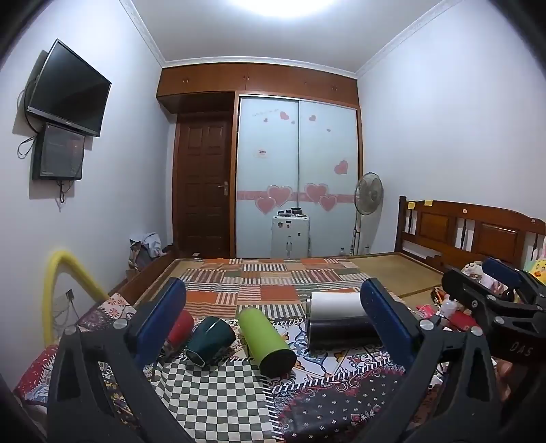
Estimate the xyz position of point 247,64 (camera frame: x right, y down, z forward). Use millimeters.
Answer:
(-314, -1895, 2032)

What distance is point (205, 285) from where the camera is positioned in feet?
3.436

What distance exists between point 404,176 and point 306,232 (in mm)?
1090

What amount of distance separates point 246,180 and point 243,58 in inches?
61.42

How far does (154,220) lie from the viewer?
2329mm

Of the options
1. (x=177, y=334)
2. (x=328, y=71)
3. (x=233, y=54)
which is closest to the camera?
(x=177, y=334)

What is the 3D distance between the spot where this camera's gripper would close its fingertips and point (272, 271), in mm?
1220

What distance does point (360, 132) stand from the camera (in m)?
2.315

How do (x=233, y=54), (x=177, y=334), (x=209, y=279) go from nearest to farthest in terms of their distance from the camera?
(x=177, y=334) → (x=209, y=279) → (x=233, y=54)

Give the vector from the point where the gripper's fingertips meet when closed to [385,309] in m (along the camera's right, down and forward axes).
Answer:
(0.054, 0.009, -0.046)

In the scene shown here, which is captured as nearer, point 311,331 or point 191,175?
point 311,331

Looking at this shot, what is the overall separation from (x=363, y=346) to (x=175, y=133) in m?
3.192

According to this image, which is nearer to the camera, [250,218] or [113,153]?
[113,153]

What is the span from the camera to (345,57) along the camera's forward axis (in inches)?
71.79

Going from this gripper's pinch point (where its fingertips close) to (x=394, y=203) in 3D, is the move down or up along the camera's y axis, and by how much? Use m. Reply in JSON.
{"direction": "up", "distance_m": 0.189}

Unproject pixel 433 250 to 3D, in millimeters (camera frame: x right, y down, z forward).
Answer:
(1225, 241, 1247)

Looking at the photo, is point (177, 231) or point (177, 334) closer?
point (177, 334)

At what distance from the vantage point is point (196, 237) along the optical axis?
2.867 meters

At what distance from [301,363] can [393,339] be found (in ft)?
1.048

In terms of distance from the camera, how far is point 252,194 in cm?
229.5

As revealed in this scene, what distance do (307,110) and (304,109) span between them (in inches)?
1.73

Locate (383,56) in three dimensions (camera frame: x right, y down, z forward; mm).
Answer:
(1211, -1806, 1538)

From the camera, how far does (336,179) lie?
2.371m

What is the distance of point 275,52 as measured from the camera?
1891mm

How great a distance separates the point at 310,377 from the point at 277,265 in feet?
3.738

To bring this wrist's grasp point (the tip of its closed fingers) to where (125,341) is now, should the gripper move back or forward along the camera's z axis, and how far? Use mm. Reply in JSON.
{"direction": "back", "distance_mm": 77}

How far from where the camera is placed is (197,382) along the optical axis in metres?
0.250
